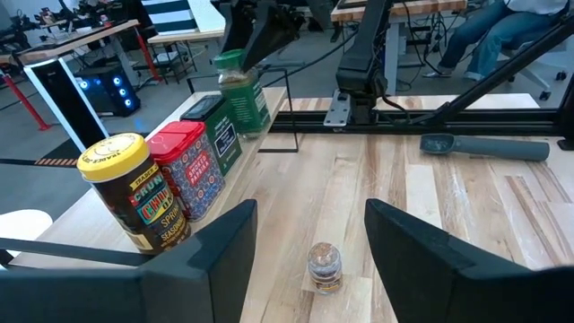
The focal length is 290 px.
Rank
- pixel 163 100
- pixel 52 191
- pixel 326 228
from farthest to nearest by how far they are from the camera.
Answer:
pixel 163 100 → pixel 52 191 → pixel 326 228

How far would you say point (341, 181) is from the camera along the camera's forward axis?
1.751 ft

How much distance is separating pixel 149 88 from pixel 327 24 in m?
4.245

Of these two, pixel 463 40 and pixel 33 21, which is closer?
pixel 463 40

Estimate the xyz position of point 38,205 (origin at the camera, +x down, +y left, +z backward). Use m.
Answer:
(0.306, 1.839, -2.107)

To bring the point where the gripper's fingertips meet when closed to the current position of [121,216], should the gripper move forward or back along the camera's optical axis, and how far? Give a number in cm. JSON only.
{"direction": "forward", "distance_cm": 12.0}

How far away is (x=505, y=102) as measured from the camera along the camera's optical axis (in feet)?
2.113

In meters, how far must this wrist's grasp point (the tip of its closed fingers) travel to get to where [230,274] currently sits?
0.046

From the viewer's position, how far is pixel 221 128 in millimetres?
331

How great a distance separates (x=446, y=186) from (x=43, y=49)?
11.984ft

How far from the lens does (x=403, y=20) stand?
73.01 inches

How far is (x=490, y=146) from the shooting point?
0.505 meters

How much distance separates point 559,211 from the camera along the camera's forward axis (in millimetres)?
407

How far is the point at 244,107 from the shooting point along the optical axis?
1.194 ft

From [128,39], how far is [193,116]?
453.2cm

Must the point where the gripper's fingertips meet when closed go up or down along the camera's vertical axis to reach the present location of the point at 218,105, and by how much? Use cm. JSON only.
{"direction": "up", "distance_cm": 8.5}

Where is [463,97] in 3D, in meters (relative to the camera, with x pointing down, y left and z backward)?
(-0.126, -0.330, -0.546)

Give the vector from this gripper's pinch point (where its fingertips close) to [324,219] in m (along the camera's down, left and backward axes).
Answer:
(0.070, -0.046, -0.358)

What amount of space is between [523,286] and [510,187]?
0.517 m

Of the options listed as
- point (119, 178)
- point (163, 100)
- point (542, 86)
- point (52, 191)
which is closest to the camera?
point (119, 178)

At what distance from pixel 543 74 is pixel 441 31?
125.1 cm

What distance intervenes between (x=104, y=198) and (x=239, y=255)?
0.628 ft

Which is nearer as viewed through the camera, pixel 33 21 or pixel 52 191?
pixel 52 191

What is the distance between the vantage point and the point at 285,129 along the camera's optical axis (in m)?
0.706

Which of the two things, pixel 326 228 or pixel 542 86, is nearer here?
pixel 326 228

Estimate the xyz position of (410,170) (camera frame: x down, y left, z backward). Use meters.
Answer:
(0.011, -0.221, -0.528)

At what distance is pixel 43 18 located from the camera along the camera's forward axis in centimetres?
311.3
